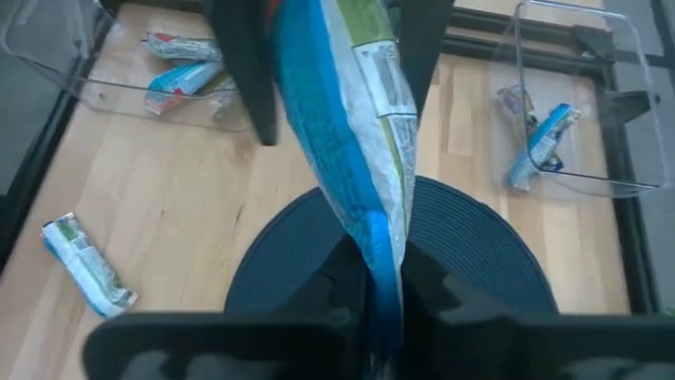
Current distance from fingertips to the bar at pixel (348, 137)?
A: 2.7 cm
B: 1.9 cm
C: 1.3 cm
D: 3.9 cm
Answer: D
